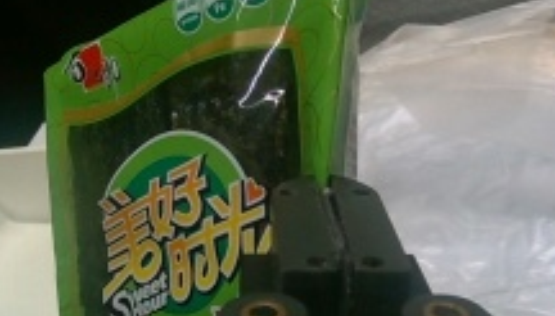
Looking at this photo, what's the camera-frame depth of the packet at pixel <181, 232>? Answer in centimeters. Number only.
15.3
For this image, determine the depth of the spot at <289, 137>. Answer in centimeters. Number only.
13.1
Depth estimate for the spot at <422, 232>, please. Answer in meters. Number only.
0.286
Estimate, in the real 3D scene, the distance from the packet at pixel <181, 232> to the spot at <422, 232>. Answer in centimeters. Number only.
16.8
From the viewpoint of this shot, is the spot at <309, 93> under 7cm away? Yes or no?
no
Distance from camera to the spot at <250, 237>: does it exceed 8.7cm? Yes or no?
yes
